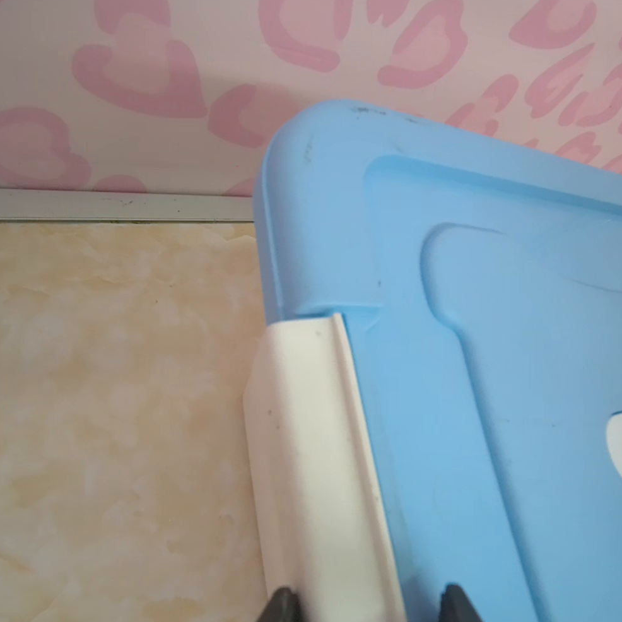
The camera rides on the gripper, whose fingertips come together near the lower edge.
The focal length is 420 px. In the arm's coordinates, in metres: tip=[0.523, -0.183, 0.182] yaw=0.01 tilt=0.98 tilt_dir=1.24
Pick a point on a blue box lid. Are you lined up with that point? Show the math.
Blue box lid: at (547, 294)
Where the gripper would land if lowered vertically: (361, 612)
Gap right in the picture ~ 0.070 m
Gap up in the picture ~ 0.094 m
Picture right, in the arm's axes = (cos(yaw), sin(yaw)) = (cos(0.01), sin(0.01)) = (1.000, 0.010)
Picture up, in the arm's axes = (-sin(yaw), cos(yaw)) = (-0.010, 1.000)
Move = gap right * picture right + gap up * picture up = 0.070 * (1.000, 0.010) + 0.094 * (-0.010, 1.000) = (0.069, 0.095) m
New position = tip + move = (0.523, -0.183) + (0.069, 0.095) = (0.592, -0.088) m
Length of the move = sqrt(0.069**2 + 0.095**2) = 0.117 m
Lined up (within 0.02 m)? 0.117 >= 0.02, so no
